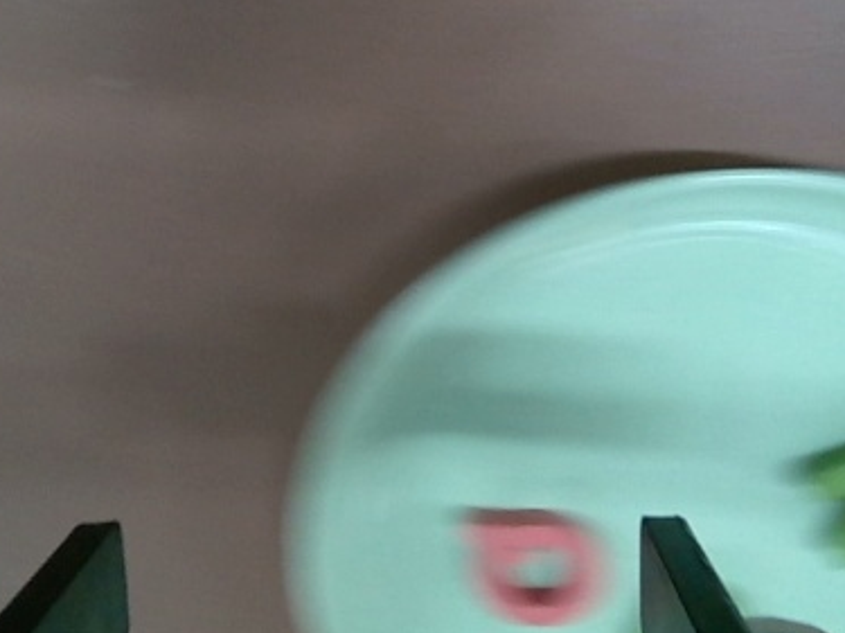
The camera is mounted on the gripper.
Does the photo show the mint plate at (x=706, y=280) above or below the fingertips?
above
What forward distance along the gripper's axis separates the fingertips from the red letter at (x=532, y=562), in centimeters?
5.8 centimeters
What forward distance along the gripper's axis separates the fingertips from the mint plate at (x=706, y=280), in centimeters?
4.2 centimeters
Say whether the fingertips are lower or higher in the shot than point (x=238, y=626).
higher
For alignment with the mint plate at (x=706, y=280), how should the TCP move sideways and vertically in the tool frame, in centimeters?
right 7.3 centimeters; up 4.0 centimeters
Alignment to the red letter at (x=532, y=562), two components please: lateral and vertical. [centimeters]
right 3.5 centimeters; down 3.8 centimeters
